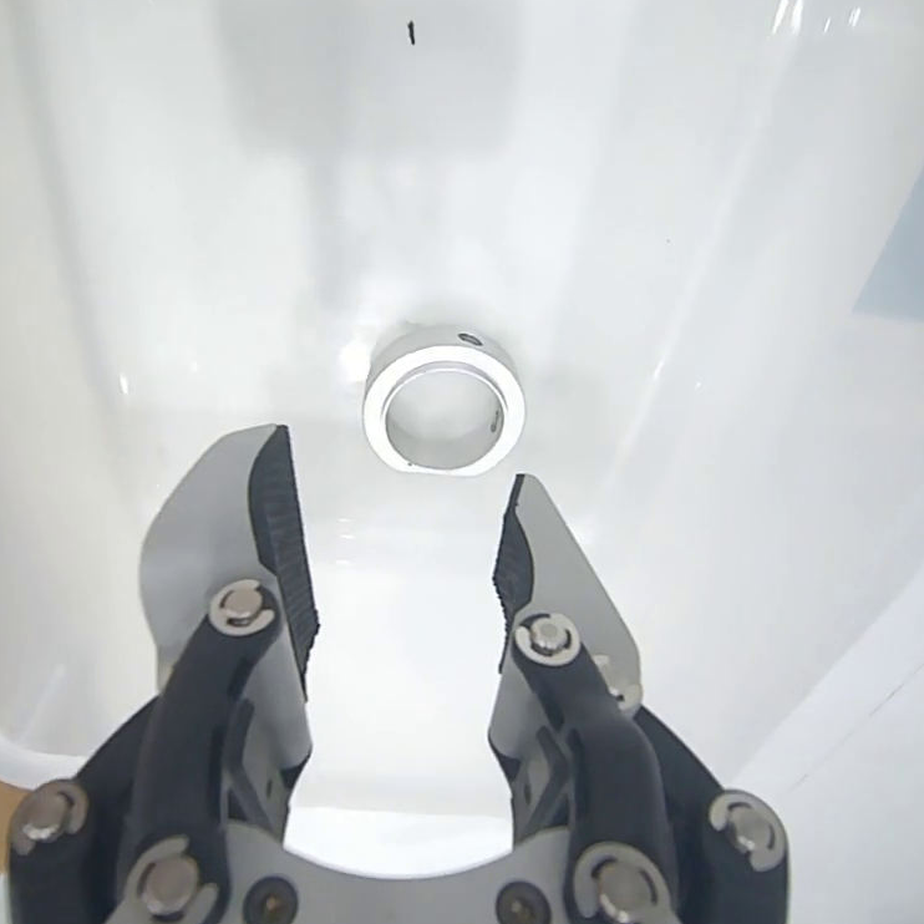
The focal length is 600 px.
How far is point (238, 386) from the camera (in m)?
0.187
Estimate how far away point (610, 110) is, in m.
0.141
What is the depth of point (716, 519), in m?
0.226
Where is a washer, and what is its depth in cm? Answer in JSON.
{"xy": [446, 404], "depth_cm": 18.7}
